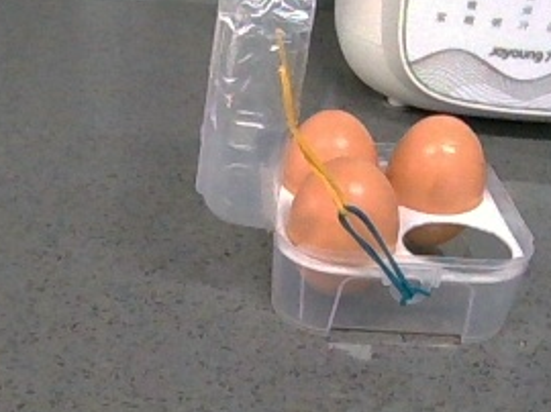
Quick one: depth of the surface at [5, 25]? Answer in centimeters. Depth: 64.9 cm.
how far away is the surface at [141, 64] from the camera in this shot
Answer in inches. About 23.1 in.
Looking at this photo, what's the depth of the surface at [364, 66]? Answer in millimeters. It's roughly 527 mm from the lens.
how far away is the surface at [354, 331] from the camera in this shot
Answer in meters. About 0.319 m from the camera.
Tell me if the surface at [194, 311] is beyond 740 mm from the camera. no
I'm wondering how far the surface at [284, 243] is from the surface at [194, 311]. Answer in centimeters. Roughly 4.6 cm.
